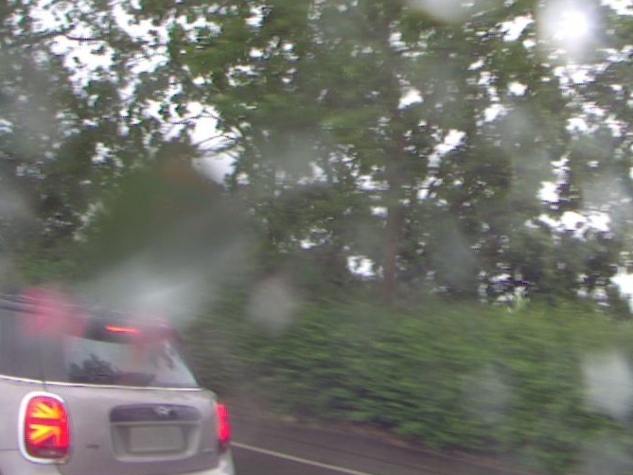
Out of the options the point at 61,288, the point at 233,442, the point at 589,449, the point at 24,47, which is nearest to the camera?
the point at 233,442

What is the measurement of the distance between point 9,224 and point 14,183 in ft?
2.34

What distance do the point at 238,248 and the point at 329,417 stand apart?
156 inches

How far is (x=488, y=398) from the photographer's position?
10.0 m

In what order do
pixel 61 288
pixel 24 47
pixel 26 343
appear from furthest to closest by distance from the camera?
pixel 24 47 → pixel 61 288 → pixel 26 343

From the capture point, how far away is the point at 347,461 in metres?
9.08

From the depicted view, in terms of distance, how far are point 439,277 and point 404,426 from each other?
858 cm

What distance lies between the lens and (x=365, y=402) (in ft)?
34.5

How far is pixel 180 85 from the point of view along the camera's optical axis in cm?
2311

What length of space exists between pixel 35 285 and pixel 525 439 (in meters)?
8.61

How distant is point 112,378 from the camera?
172 inches

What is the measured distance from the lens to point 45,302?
14005 millimetres

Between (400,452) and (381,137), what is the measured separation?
3873 millimetres

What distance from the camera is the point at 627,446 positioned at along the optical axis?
8997 millimetres

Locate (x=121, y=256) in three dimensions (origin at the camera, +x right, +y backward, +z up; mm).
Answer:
(-3366, -16582, -353)

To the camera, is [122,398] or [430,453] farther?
[430,453]

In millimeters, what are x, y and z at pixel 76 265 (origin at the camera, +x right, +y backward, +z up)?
(-3866, -15471, -463)

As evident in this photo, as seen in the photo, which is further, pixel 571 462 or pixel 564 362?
pixel 564 362

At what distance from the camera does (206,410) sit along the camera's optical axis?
183 inches

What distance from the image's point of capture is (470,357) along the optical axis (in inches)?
416

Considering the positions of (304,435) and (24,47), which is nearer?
(304,435)

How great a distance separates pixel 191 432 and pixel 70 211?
1262cm

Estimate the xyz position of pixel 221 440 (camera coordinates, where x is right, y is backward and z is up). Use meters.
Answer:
(-0.48, -4.71, -0.99)
